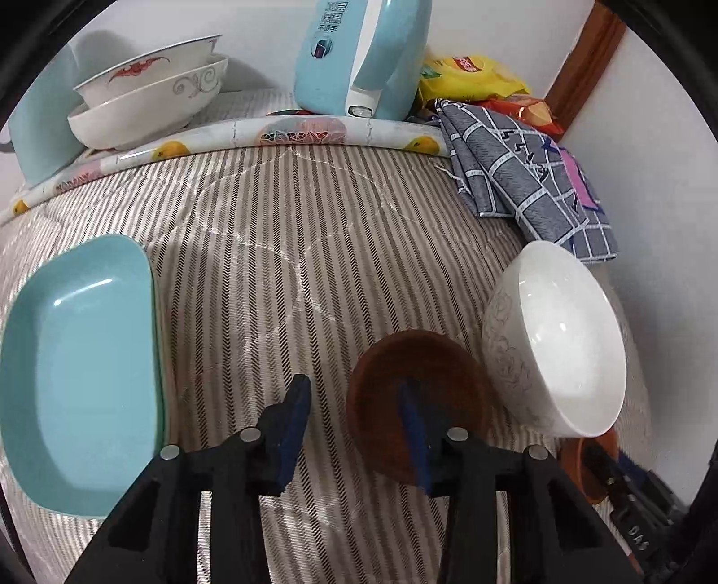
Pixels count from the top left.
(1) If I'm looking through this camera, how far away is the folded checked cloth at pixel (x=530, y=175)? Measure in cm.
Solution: 17.8cm
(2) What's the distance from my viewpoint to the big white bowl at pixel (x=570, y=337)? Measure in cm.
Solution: 15.4cm
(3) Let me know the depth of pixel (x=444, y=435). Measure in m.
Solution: 0.076m
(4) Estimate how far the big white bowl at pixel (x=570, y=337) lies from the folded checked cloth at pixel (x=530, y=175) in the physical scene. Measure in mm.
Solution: 136mm
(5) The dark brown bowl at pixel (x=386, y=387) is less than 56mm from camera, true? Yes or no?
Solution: no
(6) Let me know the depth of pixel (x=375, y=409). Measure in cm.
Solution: 11.8cm
